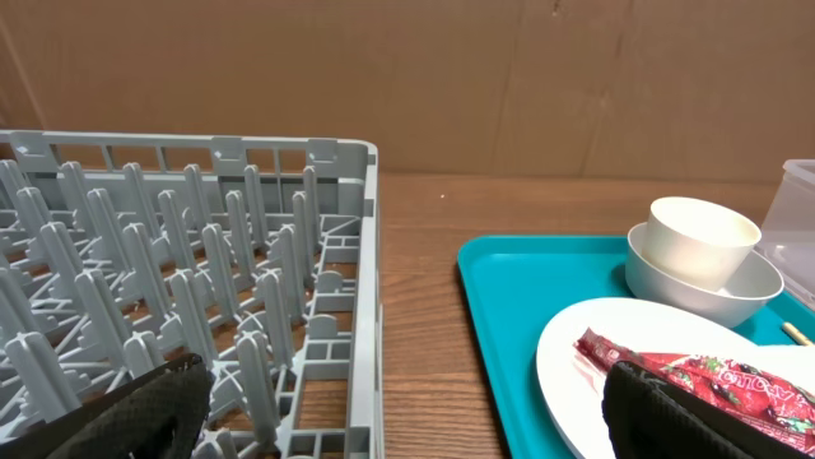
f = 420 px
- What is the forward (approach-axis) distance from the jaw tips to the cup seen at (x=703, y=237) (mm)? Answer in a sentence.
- Projected onto the approach axis, the distance from the fingertips to the cup seen at (x=703, y=237) comes to 228 mm.
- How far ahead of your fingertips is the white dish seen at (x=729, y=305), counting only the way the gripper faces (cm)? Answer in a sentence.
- The forward offset of the white dish seen at (x=729, y=305) from the gripper's fingertips along the gripper's axis is 19.0 cm.
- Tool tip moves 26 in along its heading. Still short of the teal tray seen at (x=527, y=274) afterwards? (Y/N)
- N.
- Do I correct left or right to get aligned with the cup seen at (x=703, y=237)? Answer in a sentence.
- In the photo, the cup seen at (x=703, y=237) is found to the right of the gripper.
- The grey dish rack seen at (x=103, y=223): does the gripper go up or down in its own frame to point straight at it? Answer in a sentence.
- For pointing at the grey dish rack seen at (x=103, y=223), the required vertical shift in gripper coordinates is down.
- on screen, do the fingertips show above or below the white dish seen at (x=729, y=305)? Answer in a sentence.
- The fingertips appear below the white dish seen at (x=729, y=305) in the image.
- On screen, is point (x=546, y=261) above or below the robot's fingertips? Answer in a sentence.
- In the 2D image, point (x=546, y=261) is above the robot's fingertips.
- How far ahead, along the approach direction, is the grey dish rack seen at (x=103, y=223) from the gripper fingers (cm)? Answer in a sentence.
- The along-axis distance from the fingertips to the grey dish rack seen at (x=103, y=223) works out to 22.8 cm.
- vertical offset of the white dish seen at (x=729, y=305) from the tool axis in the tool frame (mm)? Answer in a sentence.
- The TCP, moving up or down in the gripper's own frame to center on the white dish seen at (x=729, y=305), needs to go 120 mm down.
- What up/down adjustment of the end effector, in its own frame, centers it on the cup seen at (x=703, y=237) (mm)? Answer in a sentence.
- The gripper's vertical error to the cup seen at (x=703, y=237), expressed in its own frame, is 80 mm down.
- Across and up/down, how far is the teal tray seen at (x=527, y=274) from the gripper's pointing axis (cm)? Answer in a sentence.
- To line the gripper up with the teal tray seen at (x=527, y=274) in its own frame, it should move 11.7 cm right and 14.6 cm down.
